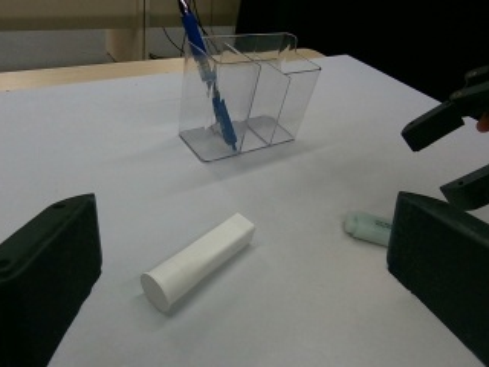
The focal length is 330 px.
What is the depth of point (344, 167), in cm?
36.2
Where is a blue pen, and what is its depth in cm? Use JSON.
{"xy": [210, 84], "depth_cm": 28.3}
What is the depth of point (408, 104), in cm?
52.4
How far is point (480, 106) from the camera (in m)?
0.24
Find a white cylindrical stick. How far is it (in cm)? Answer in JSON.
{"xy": [199, 260], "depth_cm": 21.5}
